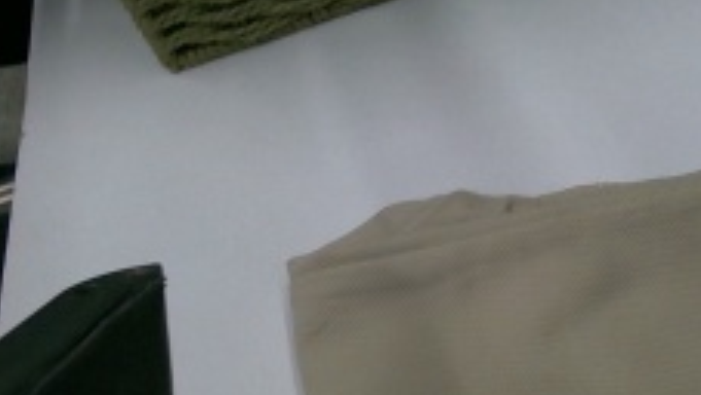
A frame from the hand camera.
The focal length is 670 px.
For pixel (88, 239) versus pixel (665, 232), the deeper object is pixel (88, 239).
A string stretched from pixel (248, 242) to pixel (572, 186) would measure 0.101 m.
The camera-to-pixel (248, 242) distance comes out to 0.214 m.
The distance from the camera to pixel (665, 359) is 0.150 m.
